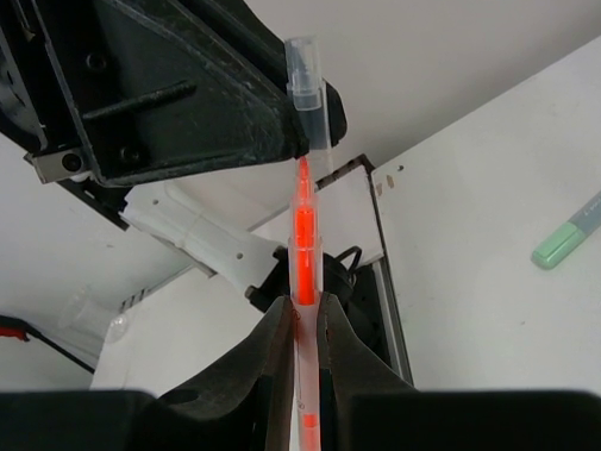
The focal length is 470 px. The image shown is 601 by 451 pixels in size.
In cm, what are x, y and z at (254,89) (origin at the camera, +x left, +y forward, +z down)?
(1.1, 11.5, -3.2)

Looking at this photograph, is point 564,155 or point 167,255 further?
point 167,255

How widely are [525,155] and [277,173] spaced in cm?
37.4

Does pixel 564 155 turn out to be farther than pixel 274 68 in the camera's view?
Yes

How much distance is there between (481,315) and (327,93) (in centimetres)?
37.9

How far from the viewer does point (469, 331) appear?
436mm

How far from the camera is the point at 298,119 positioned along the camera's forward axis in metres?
0.115

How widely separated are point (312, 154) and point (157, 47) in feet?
0.184

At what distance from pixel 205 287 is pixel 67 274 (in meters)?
0.307

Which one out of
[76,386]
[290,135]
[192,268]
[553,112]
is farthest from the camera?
[76,386]

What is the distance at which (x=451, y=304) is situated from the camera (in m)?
0.469

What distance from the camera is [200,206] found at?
48.9cm

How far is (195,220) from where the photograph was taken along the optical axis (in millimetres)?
480

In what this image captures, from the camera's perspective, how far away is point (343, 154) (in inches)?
28.77

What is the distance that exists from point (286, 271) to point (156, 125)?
289 millimetres

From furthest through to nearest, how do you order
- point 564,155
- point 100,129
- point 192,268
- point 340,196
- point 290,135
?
point 192,268
point 340,196
point 564,155
point 100,129
point 290,135

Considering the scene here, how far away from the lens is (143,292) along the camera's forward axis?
3.115ft

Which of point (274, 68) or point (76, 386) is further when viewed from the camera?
point (76, 386)

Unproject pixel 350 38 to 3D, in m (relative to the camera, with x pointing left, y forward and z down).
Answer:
(-0.065, 0.612, -0.241)

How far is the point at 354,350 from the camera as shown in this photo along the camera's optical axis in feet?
0.311

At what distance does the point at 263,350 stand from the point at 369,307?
44.5 centimetres

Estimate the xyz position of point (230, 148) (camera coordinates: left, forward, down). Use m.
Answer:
(0.019, 0.129, -0.021)

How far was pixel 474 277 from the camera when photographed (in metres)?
0.469
